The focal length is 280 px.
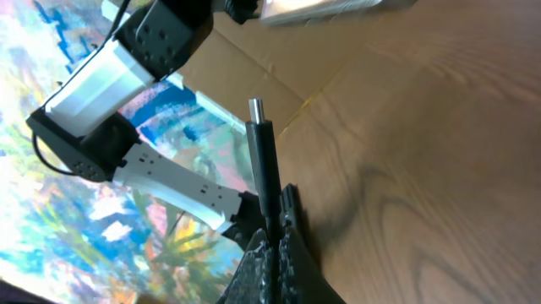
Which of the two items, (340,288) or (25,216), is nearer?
(340,288)

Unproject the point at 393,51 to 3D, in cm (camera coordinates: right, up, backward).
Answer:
(32.1, 25.3, -69.7)

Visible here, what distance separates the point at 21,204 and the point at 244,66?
1153 millimetres

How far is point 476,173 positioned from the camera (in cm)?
34.3

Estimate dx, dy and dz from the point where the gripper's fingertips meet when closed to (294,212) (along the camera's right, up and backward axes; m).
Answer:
(0.058, -0.099, -0.503)

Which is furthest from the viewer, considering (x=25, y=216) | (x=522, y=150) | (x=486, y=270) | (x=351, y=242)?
(x=25, y=216)

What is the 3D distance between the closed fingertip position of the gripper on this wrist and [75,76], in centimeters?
29.6

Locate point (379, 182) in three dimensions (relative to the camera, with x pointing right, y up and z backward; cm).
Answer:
(19.2, -5.6, -47.4)

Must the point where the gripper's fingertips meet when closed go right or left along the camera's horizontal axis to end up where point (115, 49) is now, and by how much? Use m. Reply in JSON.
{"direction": "left", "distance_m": 0.133}

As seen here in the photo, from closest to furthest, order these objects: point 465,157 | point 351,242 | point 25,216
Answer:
point 465,157, point 351,242, point 25,216

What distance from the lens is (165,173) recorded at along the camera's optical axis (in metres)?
0.428

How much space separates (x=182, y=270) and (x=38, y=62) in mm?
1085

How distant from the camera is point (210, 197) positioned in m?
0.452

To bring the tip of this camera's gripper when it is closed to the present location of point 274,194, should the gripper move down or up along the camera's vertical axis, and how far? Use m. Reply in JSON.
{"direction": "up", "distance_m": 0.020}

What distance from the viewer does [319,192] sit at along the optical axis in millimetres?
606

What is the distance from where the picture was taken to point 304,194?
652 mm

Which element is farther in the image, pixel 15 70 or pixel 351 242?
pixel 15 70

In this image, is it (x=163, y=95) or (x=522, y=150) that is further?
(x=163, y=95)

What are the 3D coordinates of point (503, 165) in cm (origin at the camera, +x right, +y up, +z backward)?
(27.9, -1.8, -32.2)

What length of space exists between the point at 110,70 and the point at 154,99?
0.783 m

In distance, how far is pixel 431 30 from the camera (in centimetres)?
60.9

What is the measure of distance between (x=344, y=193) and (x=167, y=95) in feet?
2.395

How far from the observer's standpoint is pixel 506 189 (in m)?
0.305

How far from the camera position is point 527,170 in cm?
29.9

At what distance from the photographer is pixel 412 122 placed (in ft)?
1.618

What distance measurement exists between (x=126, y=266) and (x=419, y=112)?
1.483 m

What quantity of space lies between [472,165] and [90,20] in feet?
3.493
